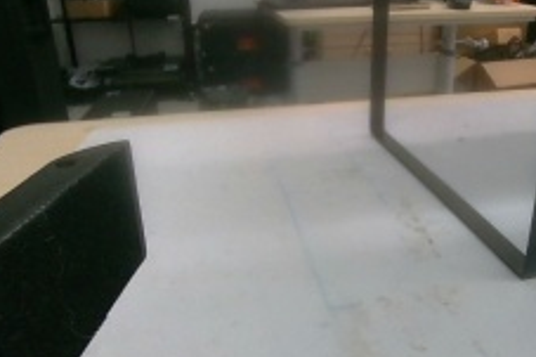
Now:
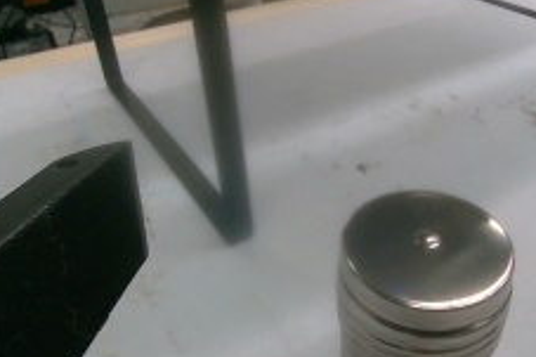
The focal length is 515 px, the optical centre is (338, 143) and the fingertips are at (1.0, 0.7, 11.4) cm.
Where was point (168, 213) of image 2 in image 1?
[450, 240]
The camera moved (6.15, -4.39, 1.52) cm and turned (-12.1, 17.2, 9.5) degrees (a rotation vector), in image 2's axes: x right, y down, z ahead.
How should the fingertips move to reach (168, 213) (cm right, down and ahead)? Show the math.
Same point in image 1: (450, 240)
Lens distortion: small
Without the rotation = (450, 240) rotated by (12.1, -17.2, -9.5) degrees = (298, 123)
Parallax in x = 298 - 168 = 130 px
Pixels from centre = 298 - 338 = -40 px
Depth = (focal length · move right - pixels from centre · move ahead) / parallax = (515 · 6.15 - (-40) · 1.52) / 130 = (3167.25 - (-60.8)) / 130 = 3228.05 / 130 = 24.8 cm
Right of the camera = (x - centre x) · depth / focal length = (168 - 338) · 24.8 / 515 = -8.2 cm
Down from the camera = (y - centre y) · depth / focal length = (213 - 143) · 24.8 / 515 = 3.4 cm
From the fingertips = (right, down, depth) - fingertips = (-8.2, 3.4, 24.8) - (1.0, 0.7, 11.4) = (-9.2, 2.7, 13.4) cm
Would closing now pinch that exact spot? no
